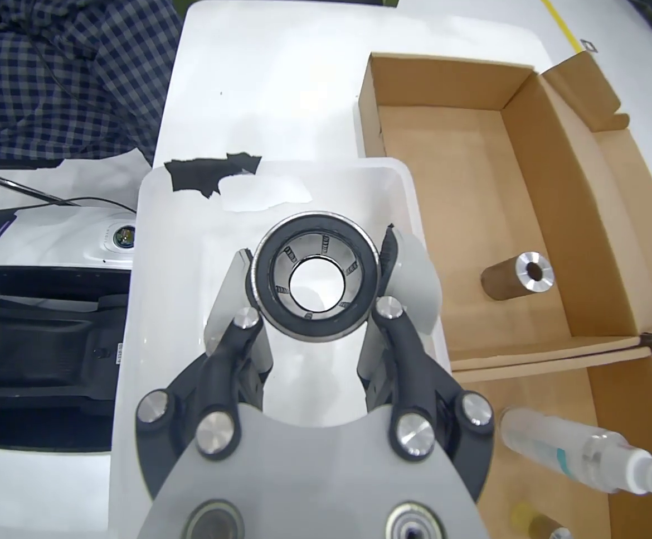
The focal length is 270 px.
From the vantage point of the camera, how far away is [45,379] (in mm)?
478

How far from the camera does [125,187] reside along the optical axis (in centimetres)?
83.9

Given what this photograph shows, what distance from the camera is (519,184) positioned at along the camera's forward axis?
1.015 feet

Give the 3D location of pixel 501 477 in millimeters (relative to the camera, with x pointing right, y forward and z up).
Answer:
(158, 235, -188)

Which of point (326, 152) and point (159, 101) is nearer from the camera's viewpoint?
point (326, 152)

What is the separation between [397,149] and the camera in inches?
12.15

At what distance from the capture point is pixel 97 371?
0.512m

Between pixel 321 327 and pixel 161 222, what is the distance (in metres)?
0.164

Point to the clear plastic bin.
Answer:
[168,255]

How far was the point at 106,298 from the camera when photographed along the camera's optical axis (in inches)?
22.12

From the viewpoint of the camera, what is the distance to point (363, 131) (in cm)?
30.5

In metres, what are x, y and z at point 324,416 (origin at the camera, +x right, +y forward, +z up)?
(-0.002, 0.240, -0.129)

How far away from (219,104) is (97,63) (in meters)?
0.233

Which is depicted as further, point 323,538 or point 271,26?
point 271,26

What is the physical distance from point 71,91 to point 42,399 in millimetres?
564

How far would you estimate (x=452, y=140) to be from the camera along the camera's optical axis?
1.041 feet

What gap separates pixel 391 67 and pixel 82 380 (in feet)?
2.408
